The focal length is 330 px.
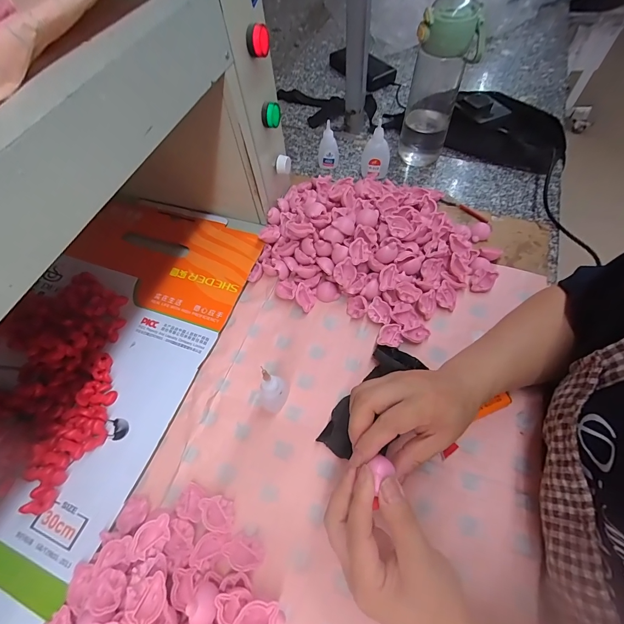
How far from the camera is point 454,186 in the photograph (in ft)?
1.751

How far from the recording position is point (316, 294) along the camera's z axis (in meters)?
0.442

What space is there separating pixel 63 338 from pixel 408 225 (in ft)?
1.419

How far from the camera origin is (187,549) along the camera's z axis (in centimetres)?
30.2

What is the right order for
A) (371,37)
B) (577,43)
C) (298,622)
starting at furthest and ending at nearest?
(577,43) > (371,37) > (298,622)

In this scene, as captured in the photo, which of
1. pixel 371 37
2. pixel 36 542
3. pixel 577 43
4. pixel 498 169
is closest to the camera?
pixel 36 542

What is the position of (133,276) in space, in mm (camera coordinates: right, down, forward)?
(-250, -50, 467)

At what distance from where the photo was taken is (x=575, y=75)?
115.0 cm

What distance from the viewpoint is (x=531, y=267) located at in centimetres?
44.7

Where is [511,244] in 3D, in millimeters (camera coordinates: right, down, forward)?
(278, -94, 465)

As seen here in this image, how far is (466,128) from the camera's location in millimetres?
544

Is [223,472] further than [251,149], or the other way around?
[251,149]

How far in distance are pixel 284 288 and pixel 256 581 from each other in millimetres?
308

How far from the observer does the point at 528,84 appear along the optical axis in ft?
2.049

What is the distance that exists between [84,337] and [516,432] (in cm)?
49.4

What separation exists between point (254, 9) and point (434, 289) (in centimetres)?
35.6

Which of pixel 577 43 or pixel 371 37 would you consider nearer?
pixel 371 37

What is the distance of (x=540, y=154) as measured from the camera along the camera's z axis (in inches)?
20.69

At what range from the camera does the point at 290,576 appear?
11.77 inches

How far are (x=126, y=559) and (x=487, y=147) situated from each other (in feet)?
2.285

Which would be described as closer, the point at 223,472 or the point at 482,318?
the point at 223,472

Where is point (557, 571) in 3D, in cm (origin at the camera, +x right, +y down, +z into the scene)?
(18.1, 19.1, 24.5)

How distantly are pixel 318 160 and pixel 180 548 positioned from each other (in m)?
0.553
